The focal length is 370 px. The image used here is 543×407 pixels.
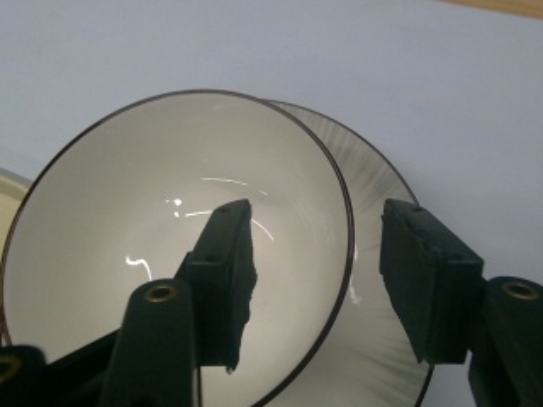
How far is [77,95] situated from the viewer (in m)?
0.243

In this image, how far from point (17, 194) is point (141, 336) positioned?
194mm

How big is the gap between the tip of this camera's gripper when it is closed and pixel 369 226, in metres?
0.066

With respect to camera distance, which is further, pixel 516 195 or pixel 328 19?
pixel 328 19

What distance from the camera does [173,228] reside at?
0.176 m

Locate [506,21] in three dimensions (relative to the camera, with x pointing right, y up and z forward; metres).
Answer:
(0.144, 0.112, 0.220)

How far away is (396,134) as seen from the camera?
201 millimetres

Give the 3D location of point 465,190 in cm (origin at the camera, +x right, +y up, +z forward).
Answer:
(9.9, 0.6, 18.5)

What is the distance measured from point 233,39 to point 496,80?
16.3cm

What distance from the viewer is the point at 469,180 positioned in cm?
18.6

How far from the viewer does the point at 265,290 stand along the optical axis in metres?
0.173

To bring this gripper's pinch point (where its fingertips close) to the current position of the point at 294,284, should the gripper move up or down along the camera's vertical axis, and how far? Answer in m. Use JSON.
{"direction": "down", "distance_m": 0.028}

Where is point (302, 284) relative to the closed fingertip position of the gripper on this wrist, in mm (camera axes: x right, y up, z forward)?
(2, -28, 55)

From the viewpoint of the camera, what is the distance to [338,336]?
0.148 metres

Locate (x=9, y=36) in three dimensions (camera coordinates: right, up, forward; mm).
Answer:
(-193, 123, 276)

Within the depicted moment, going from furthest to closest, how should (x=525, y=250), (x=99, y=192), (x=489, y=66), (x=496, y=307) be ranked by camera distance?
(x=489, y=66), (x=525, y=250), (x=99, y=192), (x=496, y=307)

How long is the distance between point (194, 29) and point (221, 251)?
8.75 inches

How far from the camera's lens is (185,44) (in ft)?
0.816

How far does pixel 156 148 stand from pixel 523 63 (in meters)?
0.209

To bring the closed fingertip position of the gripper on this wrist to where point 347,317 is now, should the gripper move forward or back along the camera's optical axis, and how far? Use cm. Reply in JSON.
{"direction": "forward", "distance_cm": 3.9}

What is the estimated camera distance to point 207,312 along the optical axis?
73 millimetres

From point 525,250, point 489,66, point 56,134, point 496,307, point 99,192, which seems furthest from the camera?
point 56,134

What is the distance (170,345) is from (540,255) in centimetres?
18.2

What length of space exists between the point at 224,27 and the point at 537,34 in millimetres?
194

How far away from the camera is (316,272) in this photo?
0.536 feet

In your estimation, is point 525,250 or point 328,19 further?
point 328,19

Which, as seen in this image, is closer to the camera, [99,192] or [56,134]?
[99,192]
